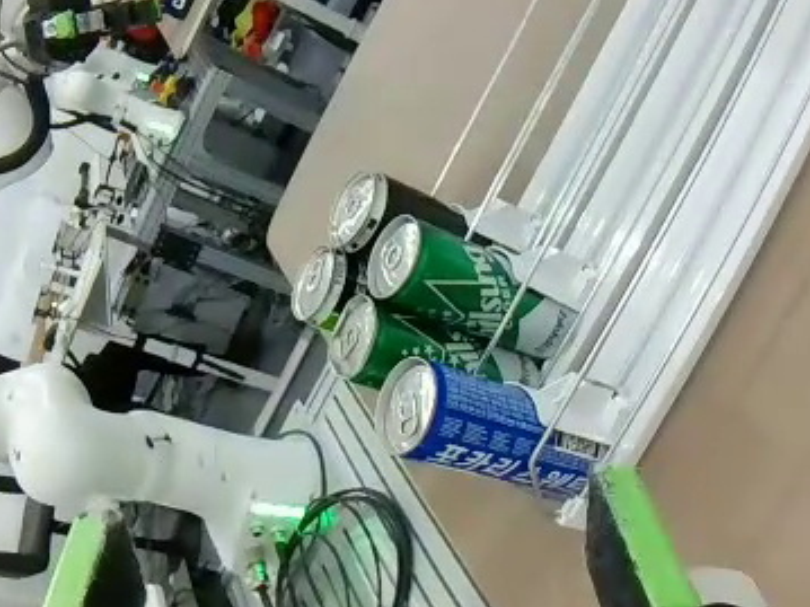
1. To reach the green can at pixel (434, 276) in this image, which way should the blue can at pixel (445, 416) go vertically?
up
2. In the robot's view, is the blue can at pixel (445, 416) wider than 120 millimeters? (yes/no)
No
3. in the photo, does the blue can at pixel (445, 416) have to go down or up to get to the rack at pixel (639, 220)?
up
4. Given the green can at pixel (434, 276), is the rack at pixel (639, 220) left or right of it in the image?
right
5. To put the blue can at pixel (445, 416) where the rack at pixel (639, 220) is, should it go right or left in the photo?
right
